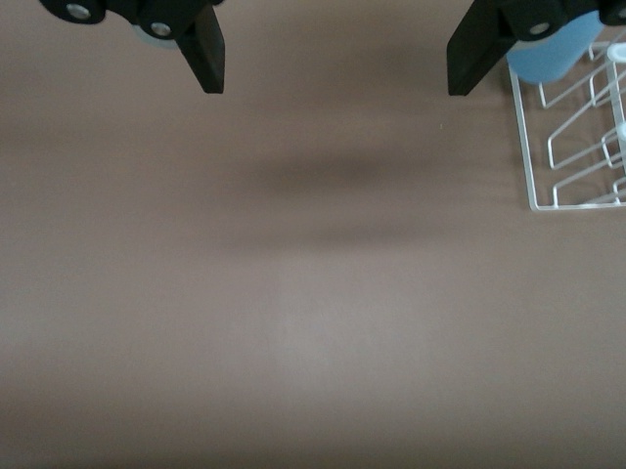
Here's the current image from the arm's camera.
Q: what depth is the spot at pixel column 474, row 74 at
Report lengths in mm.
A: 132
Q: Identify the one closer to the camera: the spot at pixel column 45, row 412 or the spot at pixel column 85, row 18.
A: spot at pixel column 85, row 18
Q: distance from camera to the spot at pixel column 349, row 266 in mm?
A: 491
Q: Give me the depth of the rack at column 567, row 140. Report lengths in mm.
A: 509
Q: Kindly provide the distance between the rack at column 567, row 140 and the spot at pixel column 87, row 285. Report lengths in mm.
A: 673
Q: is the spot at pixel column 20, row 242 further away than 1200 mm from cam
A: nope
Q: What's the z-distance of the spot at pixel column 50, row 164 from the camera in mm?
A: 535
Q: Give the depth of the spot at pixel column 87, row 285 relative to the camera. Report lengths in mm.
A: 501
